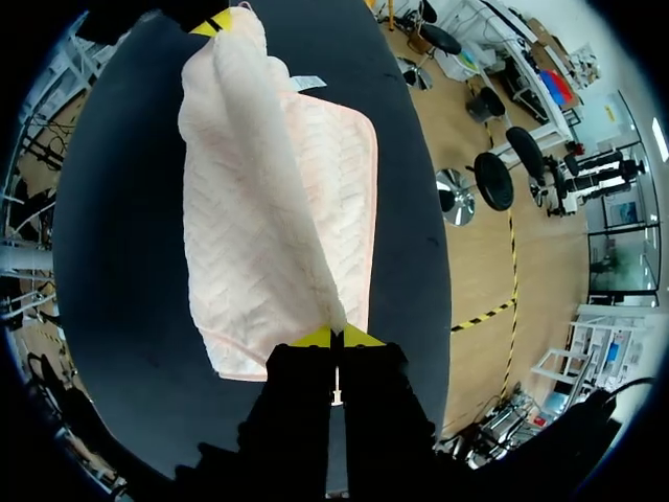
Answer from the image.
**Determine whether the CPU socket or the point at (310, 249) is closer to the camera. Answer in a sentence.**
No CPU socket in view, so I can't say.

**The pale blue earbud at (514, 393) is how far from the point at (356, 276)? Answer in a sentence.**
I can't tell, because I don't see any pale blue earbud.

**Depth comparison between the point at (384, 269) and the point at (467, 282): which is farther? Answer in a sentence.**
Depth comparison of the point at (384, 269) and the point at (467, 282): the farther is the point at (467, 282).

**distance the point at (206, 329) and the small white label at (307, 82)
Answer in a sentence.**
The distance of the point at (206, 329) from the small white label at (307, 82) is about 32.8 cm.

